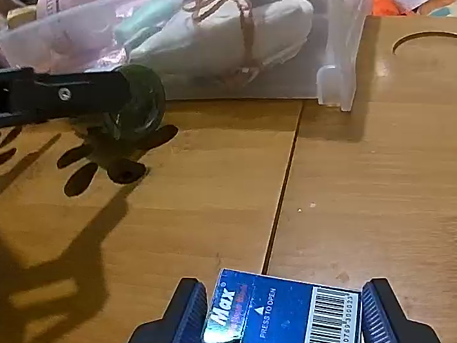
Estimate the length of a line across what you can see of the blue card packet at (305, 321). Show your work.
Real span ≈ 4.6 cm
Edge pixels: (210, 305), (358, 331)
Span in pixels = √((358 − 210)² + (331 − 305)²) = 150 px
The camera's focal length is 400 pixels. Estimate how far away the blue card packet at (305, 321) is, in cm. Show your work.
Distance from the camera = focal length × real span ÷ span in pixels = 400 × 4.6 ÷ 150 = 12.3 cm
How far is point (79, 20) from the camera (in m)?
0.202
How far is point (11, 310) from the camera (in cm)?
14.6
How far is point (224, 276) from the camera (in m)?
0.124
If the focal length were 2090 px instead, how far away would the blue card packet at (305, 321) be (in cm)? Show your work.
Distance from the camera = focal length × real span ÷ span in pixels = 2090 × 4.6 ÷ 150 = 64.1 cm
